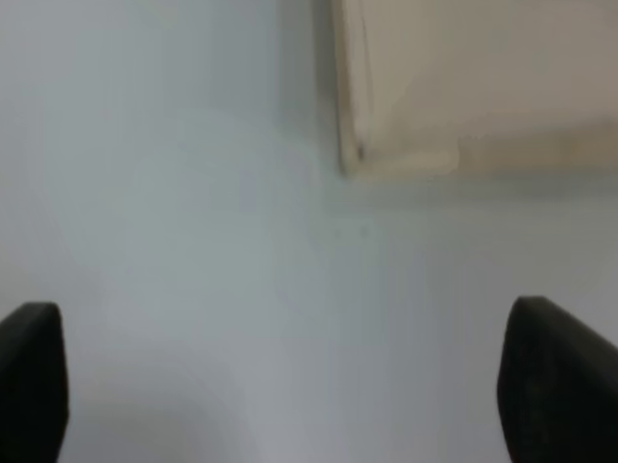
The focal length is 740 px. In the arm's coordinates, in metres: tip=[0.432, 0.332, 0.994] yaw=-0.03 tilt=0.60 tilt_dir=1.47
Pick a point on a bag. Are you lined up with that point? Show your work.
Bag: at (454, 32)
Spot straight below the gripper: (243, 328)
Error right in the image ≈ 0.100 m
Error up in the image ≈ 0.138 m
Image right, in the arm's axes = (cos(yaw), sin(yaw)) = (cos(-0.03), sin(-0.03)) = (1.000, -0.030)
Image up, in the arm's axes = (-sin(yaw), cos(yaw)) = (0.030, 1.000)
Move = error right × image right + error up × image up = 0.100 × (1.000, -0.030) + 0.138 × (0.030, 1.000) = (0.104, 0.135) m
New position = tip + move = (0.432, 0.332) + (0.104, 0.135) = (0.536, 0.467) m
Length of the move = √(0.104² + 0.135²) = 0.170 m
Lined up (within 0.02 m)? 0.170 ≥ 0.02, so no
